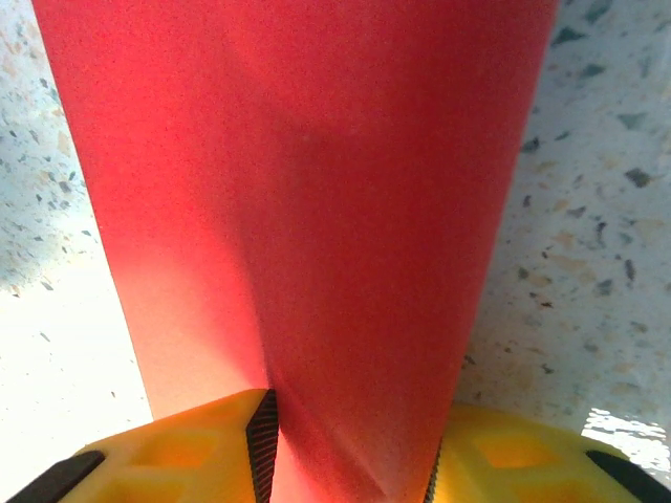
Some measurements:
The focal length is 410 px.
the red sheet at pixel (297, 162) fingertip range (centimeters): 5.6
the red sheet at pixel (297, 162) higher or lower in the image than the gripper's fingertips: higher
